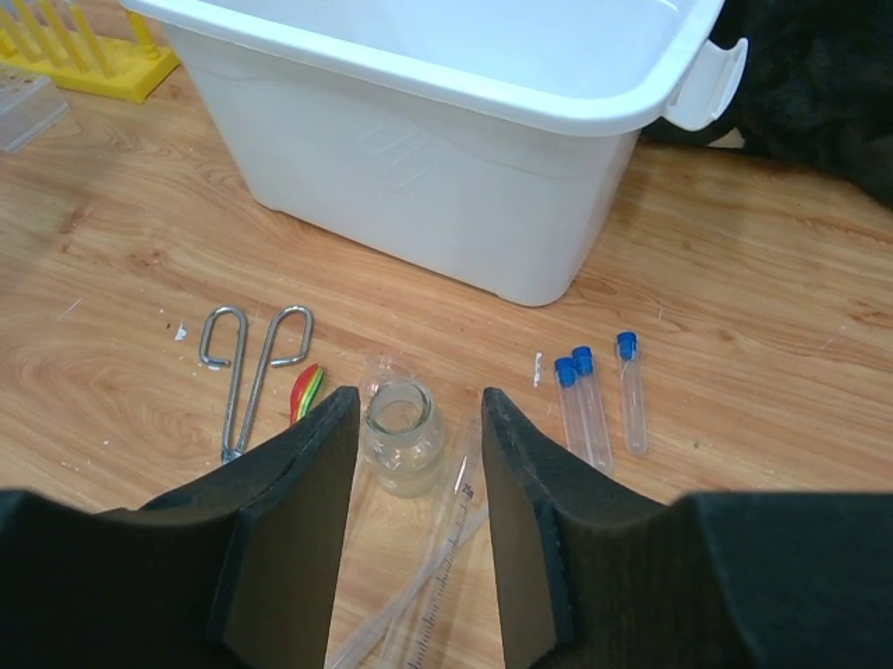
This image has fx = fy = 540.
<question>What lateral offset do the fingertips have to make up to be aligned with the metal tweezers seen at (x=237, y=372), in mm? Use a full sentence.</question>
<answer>Measured left/right from the fingertips, the metal tweezers seen at (x=237, y=372) sits 132 millimetres left.</answer>
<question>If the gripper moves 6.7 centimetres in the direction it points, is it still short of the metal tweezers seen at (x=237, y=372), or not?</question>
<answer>yes</answer>
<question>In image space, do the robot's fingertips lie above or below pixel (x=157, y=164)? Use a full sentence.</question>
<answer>The robot's fingertips appear below pixel (x=157, y=164) in the camera image.</answer>
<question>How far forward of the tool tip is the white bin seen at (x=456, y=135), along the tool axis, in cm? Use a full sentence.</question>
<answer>Depth-wise, along the approach, the white bin seen at (x=456, y=135) lies in front of the fingers by 17.5 centimetres.</answer>
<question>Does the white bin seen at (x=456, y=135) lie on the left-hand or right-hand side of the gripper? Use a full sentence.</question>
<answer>The white bin seen at (x=456, y=135) is positioned to the gripper's right.</answer>
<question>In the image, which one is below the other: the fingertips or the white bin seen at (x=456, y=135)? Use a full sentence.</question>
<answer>In the image, the fingertips are below the white bin seen at (x=456, y=135).</answer>
